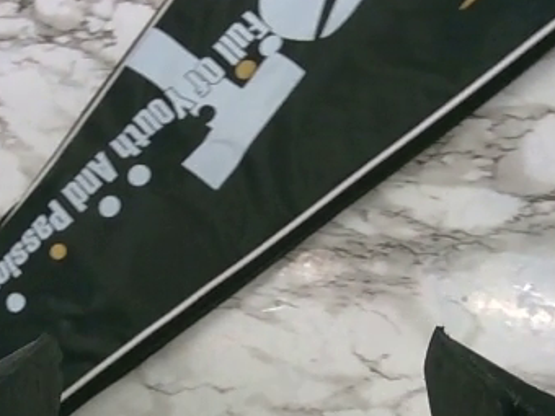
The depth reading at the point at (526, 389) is 10.6 centimetres.
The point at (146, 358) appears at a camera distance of 35.9 centimetres.
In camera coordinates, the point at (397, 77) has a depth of 35.6 centimetres.
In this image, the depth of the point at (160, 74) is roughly 38.3 centimetres.
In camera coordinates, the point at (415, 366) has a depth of 34.7 centimetres.
